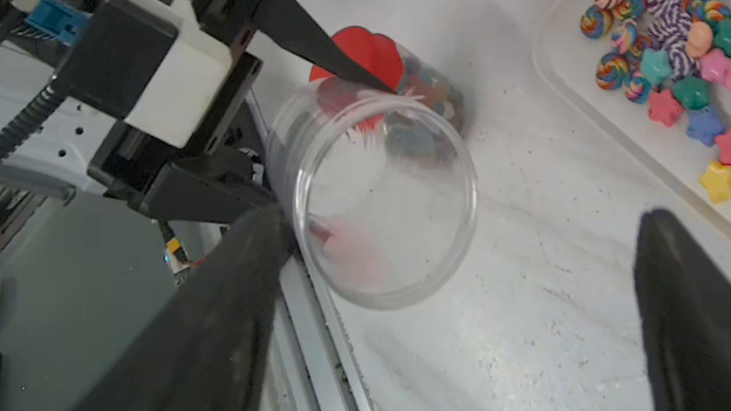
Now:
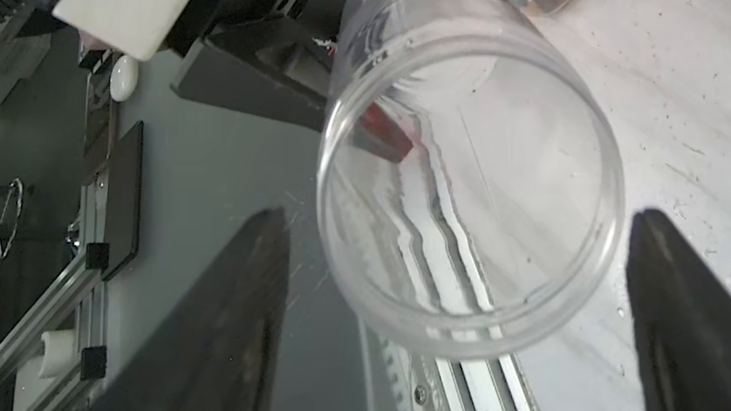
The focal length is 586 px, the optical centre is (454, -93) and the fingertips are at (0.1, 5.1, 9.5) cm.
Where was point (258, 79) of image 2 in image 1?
[215, 191]
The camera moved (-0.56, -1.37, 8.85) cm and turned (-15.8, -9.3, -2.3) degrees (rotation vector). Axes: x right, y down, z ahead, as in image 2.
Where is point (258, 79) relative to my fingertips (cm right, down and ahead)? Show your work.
Same point in image 1: (215, 191)
Lens distortion: small, but non-square pixels can throw off triangulation
Depth by eye ≈ 19.1 cm
Right of the camera ≈ -6.4 cm
Down from the camera ≈ 5.2 cm
From the fingertips = (right, down, depth) - fingertips = (-6.4, 5.2, 19.1) - (0.1, 5.1, 9.5) = (-6.5, 0.1, 9.6) cm
If I closed now, would that point be between the fingertips? no
